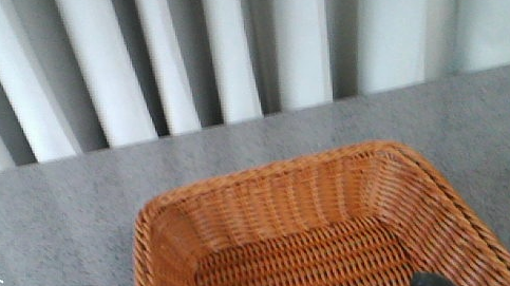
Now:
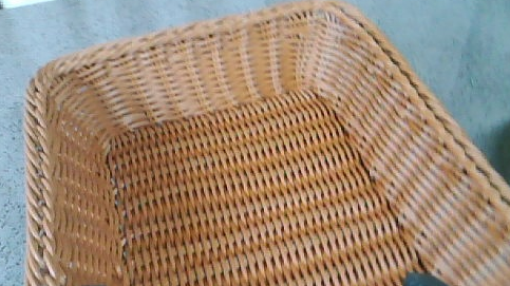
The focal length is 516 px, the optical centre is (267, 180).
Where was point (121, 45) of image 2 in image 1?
[212, 182]
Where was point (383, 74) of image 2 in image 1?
[439, 206]
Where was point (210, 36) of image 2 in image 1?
[285, 173]
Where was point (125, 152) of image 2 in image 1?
[210, 271]
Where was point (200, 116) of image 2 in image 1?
[275, 239]
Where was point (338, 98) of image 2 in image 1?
[399, 224]
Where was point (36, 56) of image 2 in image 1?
[137, 187]
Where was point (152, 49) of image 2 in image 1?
[236, 184]
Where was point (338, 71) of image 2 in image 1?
[398, 200]
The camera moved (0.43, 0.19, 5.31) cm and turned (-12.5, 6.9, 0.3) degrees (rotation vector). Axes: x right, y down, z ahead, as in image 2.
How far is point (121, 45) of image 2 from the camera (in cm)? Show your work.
Match in image 1: (212, 182)
Lens distortion: small
Without the rotation = (212, 182) rotated by (12.5, -6.9, -0.3) degrees = (145, 67)
Parallax in x = 145 - 121 = 24 px
Pixels from centre = 145 - 267 = -122 px
Depth = (focal length · move right - pixels from centre · move ahead) / parallax = (516 · 0.43 - (-122) · 5.31) / 24 = (221.88 - (-647.82)) / 24 = 869.7 / 24 = 36.2 cm
